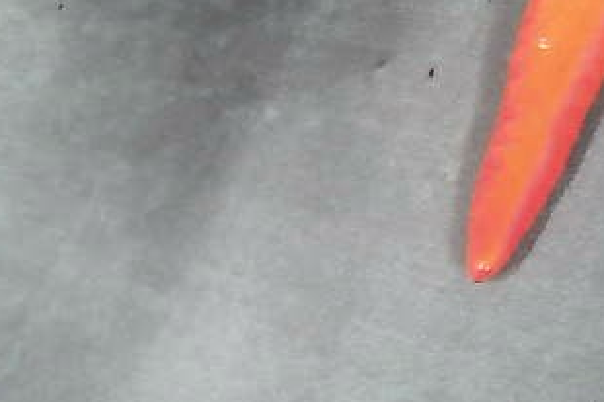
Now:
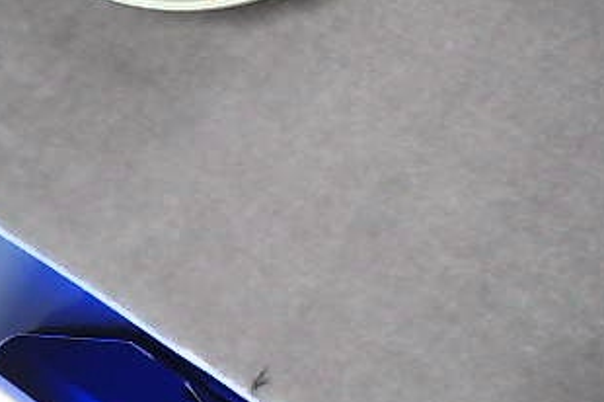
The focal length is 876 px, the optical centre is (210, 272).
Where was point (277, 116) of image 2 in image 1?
[197, 357]
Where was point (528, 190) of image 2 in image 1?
[420, 386]
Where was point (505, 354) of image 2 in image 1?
out of view
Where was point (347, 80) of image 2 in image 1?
[251, 316]
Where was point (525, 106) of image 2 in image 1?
[403, 311]
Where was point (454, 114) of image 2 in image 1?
[345, 329]
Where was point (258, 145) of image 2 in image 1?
[184, 386]
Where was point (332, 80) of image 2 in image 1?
[238, 318]
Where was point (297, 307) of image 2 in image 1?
out of view
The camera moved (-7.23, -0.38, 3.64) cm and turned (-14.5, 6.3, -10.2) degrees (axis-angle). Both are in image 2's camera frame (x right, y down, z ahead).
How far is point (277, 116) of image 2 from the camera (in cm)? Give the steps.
Same point in image 1: (197, 357)
Lens distortion: small
Corrected for the turn = (197, 357) rotated by (14.5, -6.3, 10.2) degrees = (104, 122)
Disparity in x = 104 − 277 = -173 px
Pixels from centre = 104 − 210 = -106 px
Depth = (focal length × move right − pixels from centre × move ahead) ÷ disparity = (876 × (-7.23) − (-106) × 3.64) ÷ (-173) = (-6333.48 − (-385.84)) ÷ (-173) = -5947.64 ÷ (-173) = 34.4 cm
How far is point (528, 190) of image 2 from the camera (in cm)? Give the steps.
Same point in image 1: (420, 386)
Lens distortion: small
Corrected for the turn = (420, 386) rotated by (14.5, -6.3, 10.2) degrees = (316, 190)
Disparity in x = 316 − 528 = -212 px
Pixels from centre = 316 − 210 = 106 px
Depth = (focal length × move right − pixels from centre × move ahead) ÷ disparity = (876 × (-7.23) − 106 × 3.64) ÷ (-212) = (-6333.48 − 385.84) ÷ (-212) = -6719.32 ÷ (-212) = 31.7 cm
